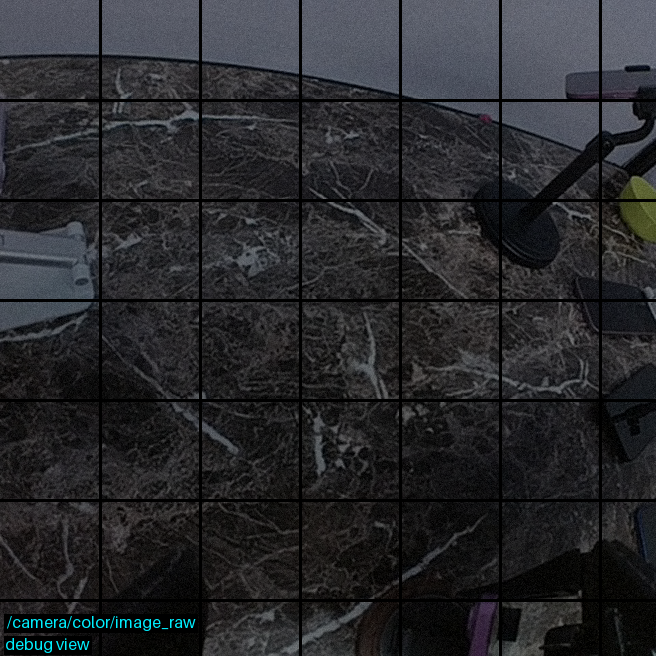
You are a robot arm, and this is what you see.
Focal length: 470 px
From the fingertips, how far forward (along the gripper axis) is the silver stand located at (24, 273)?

16.1 centimeters

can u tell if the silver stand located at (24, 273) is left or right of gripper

left

